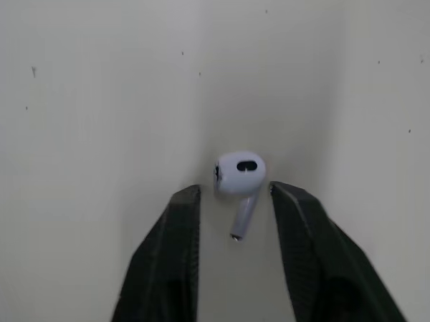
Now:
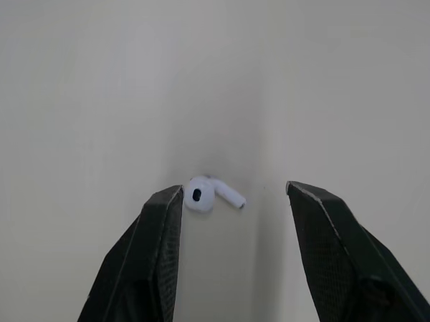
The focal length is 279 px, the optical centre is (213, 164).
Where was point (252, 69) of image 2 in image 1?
out of view
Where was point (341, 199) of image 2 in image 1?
on the gripper
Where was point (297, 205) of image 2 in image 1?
on the gripper
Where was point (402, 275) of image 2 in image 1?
on the gripper
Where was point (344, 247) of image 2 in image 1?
on the gripper
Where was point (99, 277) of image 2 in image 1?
on the gripper
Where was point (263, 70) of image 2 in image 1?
out of view
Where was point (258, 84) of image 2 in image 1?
out of view
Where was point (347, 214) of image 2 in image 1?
on the gripper
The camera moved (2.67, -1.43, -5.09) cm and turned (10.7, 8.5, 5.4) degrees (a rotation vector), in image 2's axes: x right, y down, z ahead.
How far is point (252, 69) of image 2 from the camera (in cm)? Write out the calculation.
Same point in image 1: out of view, so can't triangulate
Depth by eye ≈ 14.2 cm
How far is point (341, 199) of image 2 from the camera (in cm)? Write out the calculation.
Same point in image 1: it moves with the camera, so can't triangulate
Depth by eye ≈ 7.7 cm
